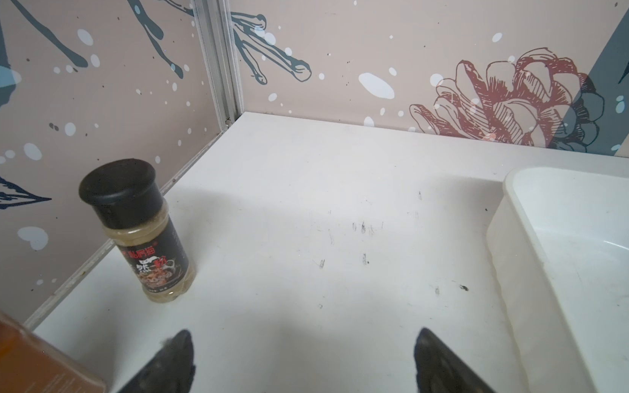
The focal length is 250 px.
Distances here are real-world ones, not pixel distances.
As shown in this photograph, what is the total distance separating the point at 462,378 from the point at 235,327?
0.164 meters

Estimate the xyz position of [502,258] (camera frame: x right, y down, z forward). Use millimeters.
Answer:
(157, 48, 222)

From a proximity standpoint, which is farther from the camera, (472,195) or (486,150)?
(486,150)

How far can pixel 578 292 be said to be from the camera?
0.220 m

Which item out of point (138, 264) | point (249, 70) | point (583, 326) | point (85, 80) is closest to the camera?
point (138, 264)

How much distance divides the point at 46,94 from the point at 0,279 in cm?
16.0

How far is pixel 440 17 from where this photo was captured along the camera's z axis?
0.366 metres

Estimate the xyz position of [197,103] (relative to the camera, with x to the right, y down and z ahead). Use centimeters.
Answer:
(-20.2, -15.0, 42.9)

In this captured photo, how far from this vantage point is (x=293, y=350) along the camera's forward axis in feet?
0.600

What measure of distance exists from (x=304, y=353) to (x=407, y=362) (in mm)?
72

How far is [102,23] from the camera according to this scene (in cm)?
26.0

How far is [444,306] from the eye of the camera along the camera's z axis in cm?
21.0

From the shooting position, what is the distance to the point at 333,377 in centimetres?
17.2

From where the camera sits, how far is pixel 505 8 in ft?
1.142

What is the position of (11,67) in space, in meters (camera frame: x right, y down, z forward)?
(-0.252, -0.101, 0.198)

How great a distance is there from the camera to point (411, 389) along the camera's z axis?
16.9 cm

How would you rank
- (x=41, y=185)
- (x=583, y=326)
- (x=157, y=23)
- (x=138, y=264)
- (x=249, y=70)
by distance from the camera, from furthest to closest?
(x=249, y=70), (x=157, y=23), (x=41, y=185), (x=583, y=326), (x=138, y=264)

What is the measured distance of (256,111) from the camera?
50.5 centimetres

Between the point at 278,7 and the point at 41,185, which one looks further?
the point at 278,7

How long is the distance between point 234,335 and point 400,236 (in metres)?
0.175

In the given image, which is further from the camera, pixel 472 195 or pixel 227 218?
pixel 472 195

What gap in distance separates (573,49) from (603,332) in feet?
1.147

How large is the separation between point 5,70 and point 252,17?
12.51 inches
